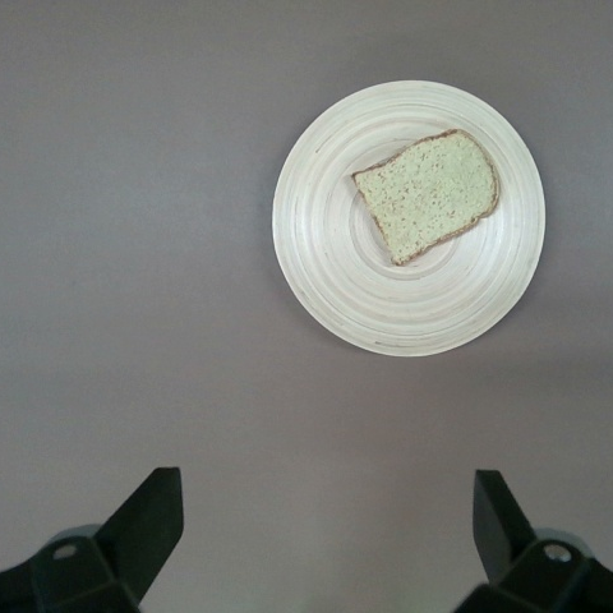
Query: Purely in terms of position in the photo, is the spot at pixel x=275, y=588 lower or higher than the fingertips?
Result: Lower
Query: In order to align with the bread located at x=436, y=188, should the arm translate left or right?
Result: Right
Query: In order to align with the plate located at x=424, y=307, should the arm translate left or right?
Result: Right
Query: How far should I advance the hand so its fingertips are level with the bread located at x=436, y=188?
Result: 402 millimeters
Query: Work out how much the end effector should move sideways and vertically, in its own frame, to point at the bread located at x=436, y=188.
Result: Right: 95 millimeters and up: 165 millimeters
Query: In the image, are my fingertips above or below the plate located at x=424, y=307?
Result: Below
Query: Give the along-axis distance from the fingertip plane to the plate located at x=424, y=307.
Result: 423 millimeters
